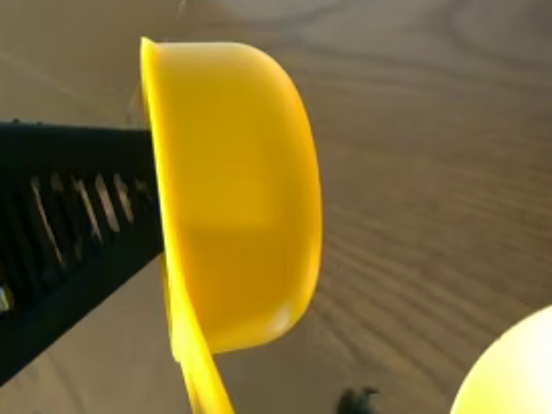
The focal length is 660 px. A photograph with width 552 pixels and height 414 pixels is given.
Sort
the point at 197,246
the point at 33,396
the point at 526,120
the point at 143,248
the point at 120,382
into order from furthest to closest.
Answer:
the point at 33,396, the point at 120,382, the point at 526,120, the point at 143,248, the point at 197,246

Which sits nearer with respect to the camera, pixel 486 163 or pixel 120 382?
pixel 486 163

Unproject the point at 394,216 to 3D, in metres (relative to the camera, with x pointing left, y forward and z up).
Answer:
(-0.078, 0.460, -0.007)

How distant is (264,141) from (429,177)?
329 millimetres

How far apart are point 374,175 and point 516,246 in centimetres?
13.3

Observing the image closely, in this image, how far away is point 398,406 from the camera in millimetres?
391

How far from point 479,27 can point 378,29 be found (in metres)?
0.104

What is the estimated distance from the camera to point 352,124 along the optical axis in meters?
0.537

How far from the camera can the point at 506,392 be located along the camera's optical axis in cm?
27.2

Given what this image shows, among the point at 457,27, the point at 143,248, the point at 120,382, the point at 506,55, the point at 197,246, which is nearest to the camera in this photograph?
the point at 197,246

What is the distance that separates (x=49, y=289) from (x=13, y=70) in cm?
75.8

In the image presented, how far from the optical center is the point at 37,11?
830 mm

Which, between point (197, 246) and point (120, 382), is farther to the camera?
point (120, 382)

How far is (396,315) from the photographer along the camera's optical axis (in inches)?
16.61

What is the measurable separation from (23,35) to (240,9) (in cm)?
28.6

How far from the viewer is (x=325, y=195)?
0.522 metres

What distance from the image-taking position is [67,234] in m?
0.157

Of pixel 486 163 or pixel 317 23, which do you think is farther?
pixel 317 23

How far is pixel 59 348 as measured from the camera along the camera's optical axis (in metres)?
0.785

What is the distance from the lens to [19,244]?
0.150 meters

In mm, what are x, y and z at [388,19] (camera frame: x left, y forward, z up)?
(-88, 559, 151)

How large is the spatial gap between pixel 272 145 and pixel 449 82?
36.3cm

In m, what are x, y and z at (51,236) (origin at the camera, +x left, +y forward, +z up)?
(0.055, 0.156, -0.007)
